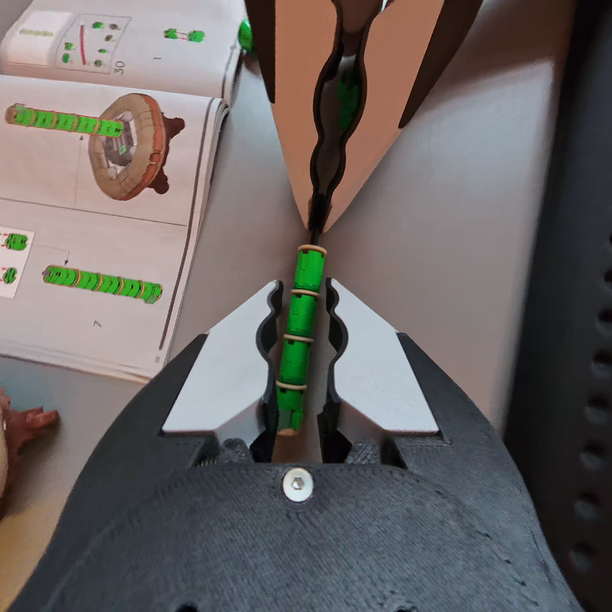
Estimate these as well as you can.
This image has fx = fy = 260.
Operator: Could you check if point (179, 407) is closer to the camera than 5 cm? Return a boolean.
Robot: false
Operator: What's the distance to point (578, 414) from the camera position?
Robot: The picture puts point (578, 414) at a depth of 12.4 cm.
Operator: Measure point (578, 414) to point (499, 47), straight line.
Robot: The distance from point (578, 414) to point (499, 47) is 23.5 cm.
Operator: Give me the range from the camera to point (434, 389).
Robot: Point (434, 389) lies at roughly 7.4 cm from the camera.
